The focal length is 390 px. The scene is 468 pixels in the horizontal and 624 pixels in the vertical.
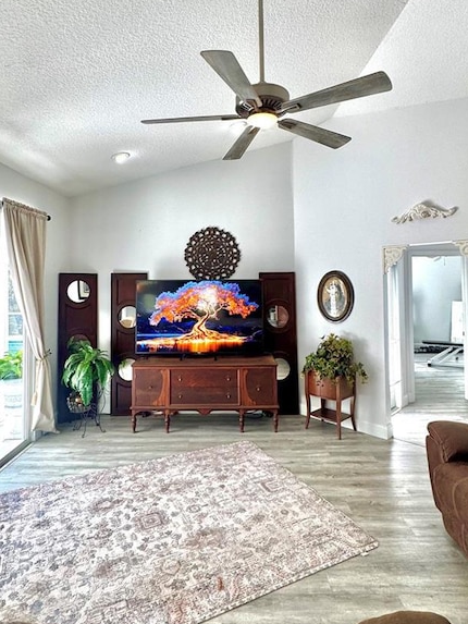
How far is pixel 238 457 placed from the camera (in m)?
3.88

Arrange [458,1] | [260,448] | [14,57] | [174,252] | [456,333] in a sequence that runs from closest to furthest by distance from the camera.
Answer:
[14,57] < [458,1] < [260,448] < [174,252] < [456,333]

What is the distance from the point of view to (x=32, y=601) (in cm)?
214

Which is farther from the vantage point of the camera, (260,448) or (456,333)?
(456,333)

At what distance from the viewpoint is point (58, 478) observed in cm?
346

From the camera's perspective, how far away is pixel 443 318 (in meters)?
9.11

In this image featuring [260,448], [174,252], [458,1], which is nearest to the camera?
[458,1]

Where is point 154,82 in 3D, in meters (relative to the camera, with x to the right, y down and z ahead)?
(-0.57, -1.65, 2.59)

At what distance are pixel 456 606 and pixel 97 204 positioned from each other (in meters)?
5.06

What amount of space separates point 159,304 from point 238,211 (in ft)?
5.29

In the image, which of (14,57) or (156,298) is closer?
(14,57)

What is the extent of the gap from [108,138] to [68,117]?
23.2 inches

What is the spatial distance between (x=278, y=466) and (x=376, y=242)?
250cm

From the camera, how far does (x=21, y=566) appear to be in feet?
7.82

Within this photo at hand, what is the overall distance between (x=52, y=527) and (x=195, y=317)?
251cm

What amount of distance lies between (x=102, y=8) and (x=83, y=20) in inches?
5.2

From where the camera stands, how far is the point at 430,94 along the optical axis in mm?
3656

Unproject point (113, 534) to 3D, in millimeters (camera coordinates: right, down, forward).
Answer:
(-791, 1421, 2706)

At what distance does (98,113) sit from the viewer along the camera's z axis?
2.91m

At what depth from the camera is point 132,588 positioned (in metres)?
2.24

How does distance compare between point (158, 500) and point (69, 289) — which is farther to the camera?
point (69, 289)

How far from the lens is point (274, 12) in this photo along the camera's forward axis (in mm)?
2146

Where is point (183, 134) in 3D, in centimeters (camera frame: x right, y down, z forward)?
(-51, -181, 374)
